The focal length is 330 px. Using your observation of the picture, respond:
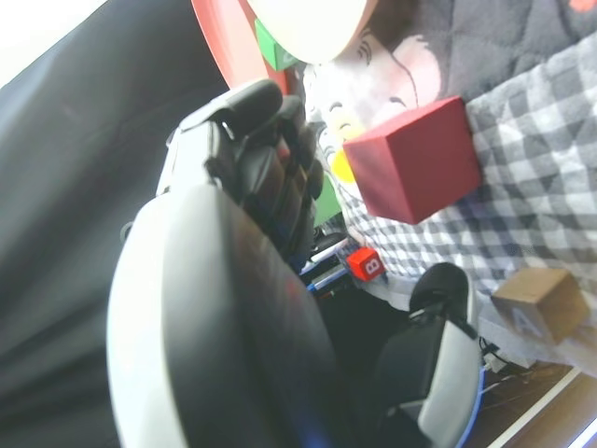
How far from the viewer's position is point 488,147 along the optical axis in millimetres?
146

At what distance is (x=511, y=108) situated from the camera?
0.412 feet

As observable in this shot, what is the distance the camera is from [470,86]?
13.7 cm

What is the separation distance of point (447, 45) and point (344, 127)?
12.8 cm

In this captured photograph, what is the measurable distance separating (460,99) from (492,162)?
0.033 metres

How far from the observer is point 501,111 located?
0.130 meters

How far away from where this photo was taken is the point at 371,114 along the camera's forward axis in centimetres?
21.5

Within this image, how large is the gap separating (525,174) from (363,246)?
0.272m

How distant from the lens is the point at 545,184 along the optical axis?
0.130 meters

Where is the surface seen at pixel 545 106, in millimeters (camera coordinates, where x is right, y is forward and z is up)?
(88, 113, 54)

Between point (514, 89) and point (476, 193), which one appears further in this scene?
point (476, 193)

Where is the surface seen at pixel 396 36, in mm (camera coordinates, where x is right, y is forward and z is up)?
(45, 154, 107)

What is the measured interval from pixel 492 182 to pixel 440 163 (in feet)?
0.097

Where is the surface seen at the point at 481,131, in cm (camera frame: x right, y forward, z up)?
(8.1, 14.5, 5.7)

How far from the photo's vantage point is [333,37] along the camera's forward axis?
0.557 feet

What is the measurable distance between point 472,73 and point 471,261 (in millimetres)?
119

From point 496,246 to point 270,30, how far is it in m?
0.208

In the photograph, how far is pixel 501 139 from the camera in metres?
0.138

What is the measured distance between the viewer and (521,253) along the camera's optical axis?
165mm

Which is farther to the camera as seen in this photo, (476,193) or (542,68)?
(476,193)
